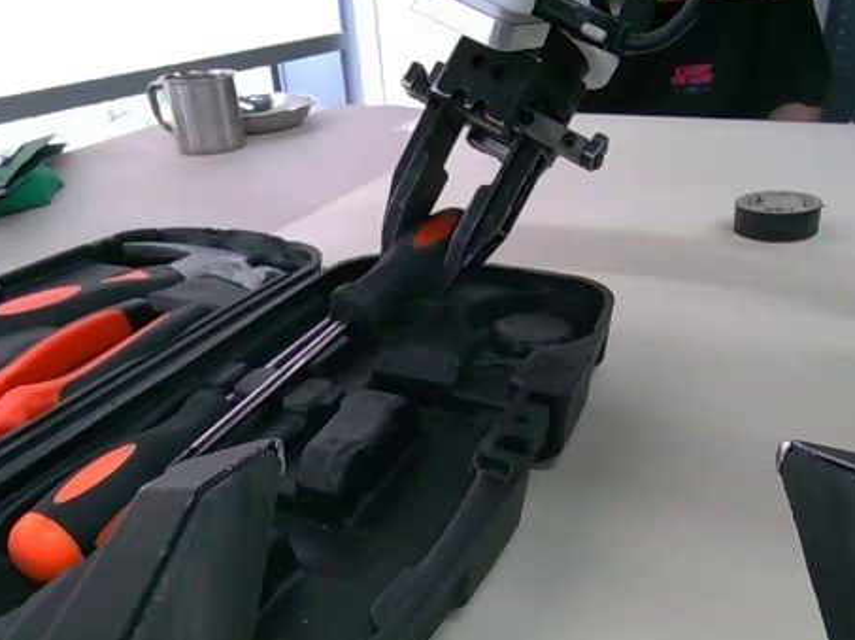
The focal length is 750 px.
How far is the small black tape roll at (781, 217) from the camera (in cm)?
43.2
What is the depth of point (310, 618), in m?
0.19
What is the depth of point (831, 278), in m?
0.39
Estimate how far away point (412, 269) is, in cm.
28.9
